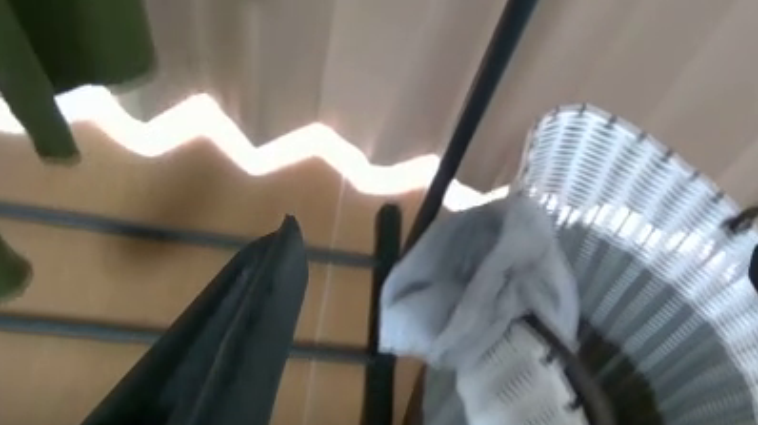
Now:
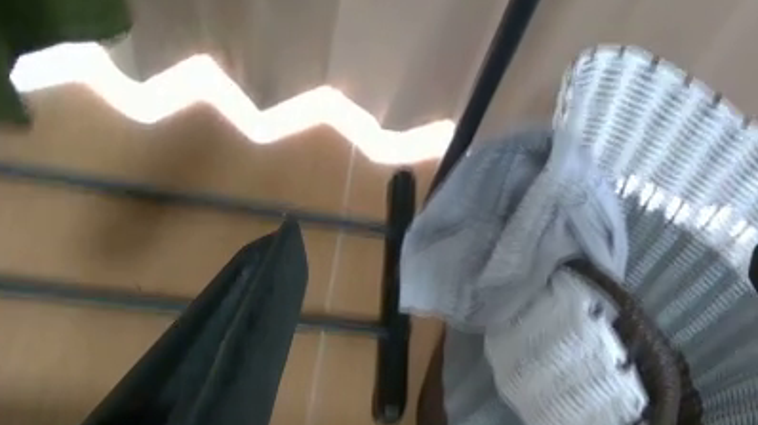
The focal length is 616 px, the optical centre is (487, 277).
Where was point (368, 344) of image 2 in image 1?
[356, 370]
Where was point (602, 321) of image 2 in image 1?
[553, 367]
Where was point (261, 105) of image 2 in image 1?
[256, 142]
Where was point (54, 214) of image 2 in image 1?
[63, 252]
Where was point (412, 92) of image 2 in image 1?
[398, 130]
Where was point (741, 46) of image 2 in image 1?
[707, 85]
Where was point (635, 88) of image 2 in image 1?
[595, 142]
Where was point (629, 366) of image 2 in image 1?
[577, 407]
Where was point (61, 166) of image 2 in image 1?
[70, 206]
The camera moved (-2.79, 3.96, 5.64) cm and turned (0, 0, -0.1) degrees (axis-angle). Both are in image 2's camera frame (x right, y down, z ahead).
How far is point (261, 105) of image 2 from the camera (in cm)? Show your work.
Match in image 1: (256, 142)
Lens distortion: small
Corrected for the turn = (256, 142) rotated by (0, 0, 0.1) degrees = (256, 142)
Shift in y = 142 − 105 = 37 px
Pixels from centre = 142 − 277 = -135 px
Depth = (focal length × move down − pixels from centre × move ahead) ÷ shift = (616 × 3.96 − (-135) × 5.64) ÷ 37 = (2439.36 − (-761.4)) ÷ 37 = 3200.76 ÷ 37 = 86.5 cm
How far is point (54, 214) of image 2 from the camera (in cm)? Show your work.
Match in image 1: (63, 252)
Lens distortion: small
Corrected for the turn = (63, 252) rotated by (0, 0, 0.1) degrees = (63, 251)
Shift in y = 251 − 214 = 37 px
Pixels from centre = 251 − 277 = -26 px
Depth = (focal length × move down − pixels from centre × move ahead) ÷ shift = (616 × 3.96 − (-26) × 5.64) ÷ 37 = (2439.36 − (-146.64)) ÷ 37 = 2586 ÷ 37 = 69.9 cm
